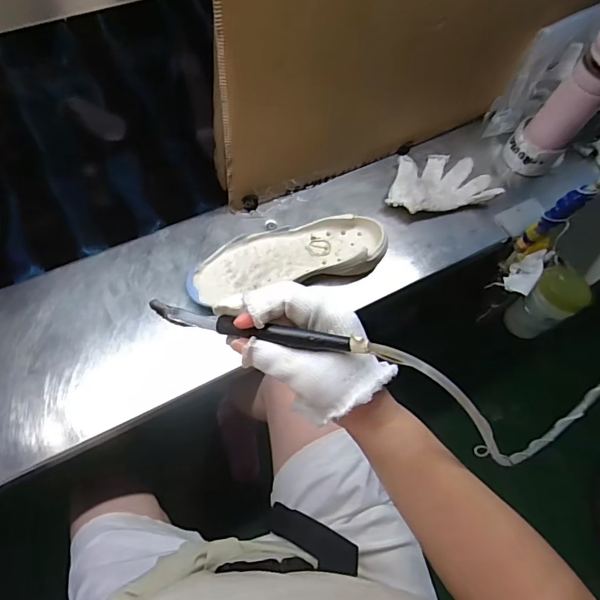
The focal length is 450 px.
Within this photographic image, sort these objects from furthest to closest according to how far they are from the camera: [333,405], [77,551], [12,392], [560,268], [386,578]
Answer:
[560,268] → [77,551] → [12,392] → [386,578] → [333,405]

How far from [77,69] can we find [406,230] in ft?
2.201

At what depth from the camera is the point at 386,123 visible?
28.18 inches

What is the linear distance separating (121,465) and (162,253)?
43.8cm

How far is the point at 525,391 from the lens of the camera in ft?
4.810

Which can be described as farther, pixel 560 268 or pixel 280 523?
pixel 560 268

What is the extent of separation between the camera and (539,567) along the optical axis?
0.309m

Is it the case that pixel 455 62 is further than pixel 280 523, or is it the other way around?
pixel 455 62

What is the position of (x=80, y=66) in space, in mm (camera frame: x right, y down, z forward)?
(-412, -438, 829)

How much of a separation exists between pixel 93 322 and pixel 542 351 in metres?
1.267

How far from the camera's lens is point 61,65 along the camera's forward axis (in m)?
0.821

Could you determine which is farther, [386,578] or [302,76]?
[302,76]

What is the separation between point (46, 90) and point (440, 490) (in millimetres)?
886

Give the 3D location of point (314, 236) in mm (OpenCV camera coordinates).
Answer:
(20, -93, 662)

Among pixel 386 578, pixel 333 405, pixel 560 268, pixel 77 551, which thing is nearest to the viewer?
pixel 333 405

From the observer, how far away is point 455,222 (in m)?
0.754

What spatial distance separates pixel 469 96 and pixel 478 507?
63.2cm

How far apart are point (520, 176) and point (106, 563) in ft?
2.861

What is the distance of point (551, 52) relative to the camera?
66.8 cm

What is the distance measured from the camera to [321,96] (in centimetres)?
64.2

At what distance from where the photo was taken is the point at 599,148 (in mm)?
840

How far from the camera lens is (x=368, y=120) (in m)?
0.695

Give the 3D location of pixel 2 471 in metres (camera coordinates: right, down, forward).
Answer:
(-0.342, 0.196, 0.503)
